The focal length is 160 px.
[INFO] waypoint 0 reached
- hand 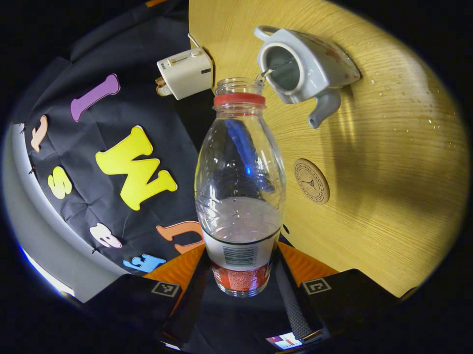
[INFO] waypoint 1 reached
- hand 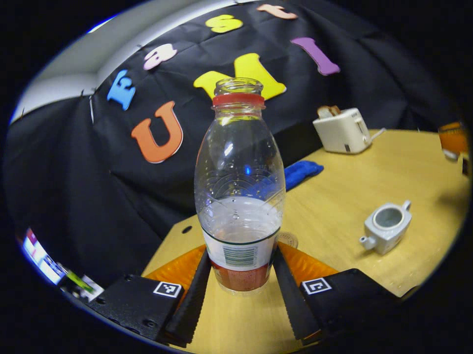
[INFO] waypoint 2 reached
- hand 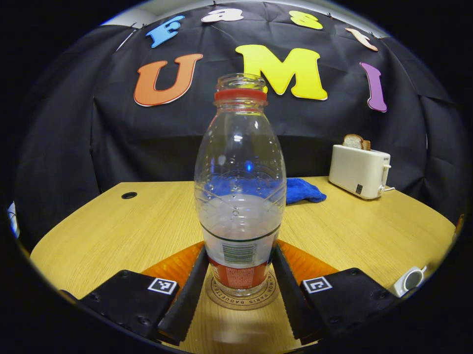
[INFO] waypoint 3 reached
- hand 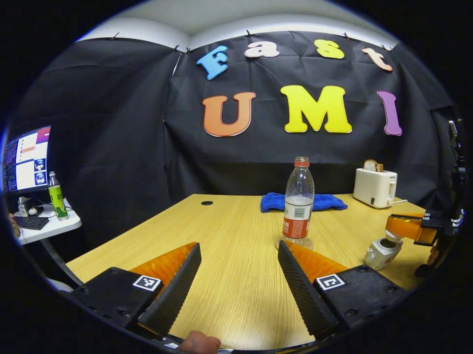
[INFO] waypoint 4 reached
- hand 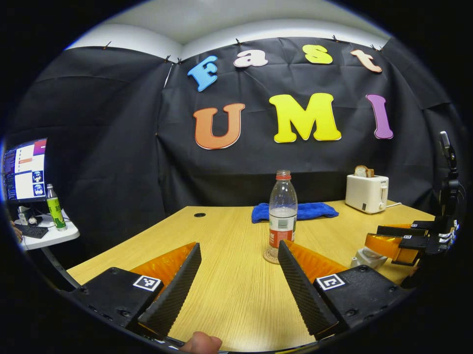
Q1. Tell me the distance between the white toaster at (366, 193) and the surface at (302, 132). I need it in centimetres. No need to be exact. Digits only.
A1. 42

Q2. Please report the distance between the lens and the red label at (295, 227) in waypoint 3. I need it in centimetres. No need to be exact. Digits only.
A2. 27

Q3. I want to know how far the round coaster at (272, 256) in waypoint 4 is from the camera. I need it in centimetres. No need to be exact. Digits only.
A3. 28

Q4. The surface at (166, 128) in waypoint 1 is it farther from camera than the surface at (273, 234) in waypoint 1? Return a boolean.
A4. True

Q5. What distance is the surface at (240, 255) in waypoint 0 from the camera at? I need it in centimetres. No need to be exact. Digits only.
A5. 9

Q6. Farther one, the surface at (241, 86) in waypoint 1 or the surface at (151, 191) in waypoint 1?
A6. surface at (151, 191) in waypoint 1

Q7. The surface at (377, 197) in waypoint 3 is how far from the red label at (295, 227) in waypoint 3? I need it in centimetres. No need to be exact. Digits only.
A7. 42

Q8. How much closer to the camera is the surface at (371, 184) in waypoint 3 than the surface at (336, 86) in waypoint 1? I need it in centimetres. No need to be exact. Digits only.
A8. 10

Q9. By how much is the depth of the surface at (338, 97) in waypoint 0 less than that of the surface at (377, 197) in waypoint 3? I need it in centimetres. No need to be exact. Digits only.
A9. 31

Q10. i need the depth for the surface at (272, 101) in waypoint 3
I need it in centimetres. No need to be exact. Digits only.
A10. 66

